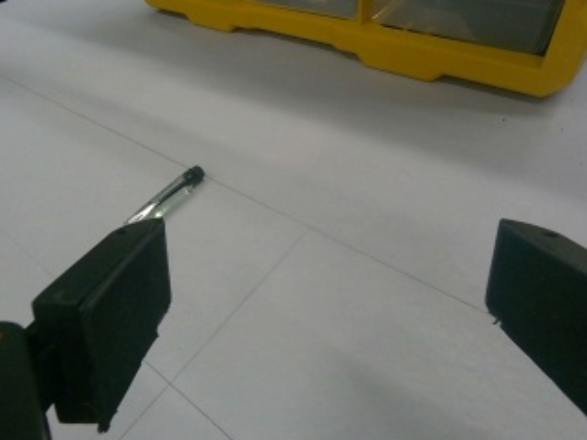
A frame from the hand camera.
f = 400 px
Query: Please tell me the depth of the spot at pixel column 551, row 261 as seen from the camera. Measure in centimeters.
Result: Its depth is about 7.7cm.
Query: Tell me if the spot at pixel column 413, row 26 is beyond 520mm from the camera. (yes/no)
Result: no
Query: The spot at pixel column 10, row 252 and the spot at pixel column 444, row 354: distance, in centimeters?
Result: My estimate is 21.9cm.
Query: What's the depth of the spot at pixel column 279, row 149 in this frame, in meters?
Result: Looks like 0.243m.
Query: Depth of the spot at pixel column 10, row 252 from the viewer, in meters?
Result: I'd estimate 0.210m.
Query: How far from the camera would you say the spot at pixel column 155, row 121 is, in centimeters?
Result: It's 27.9cm away.
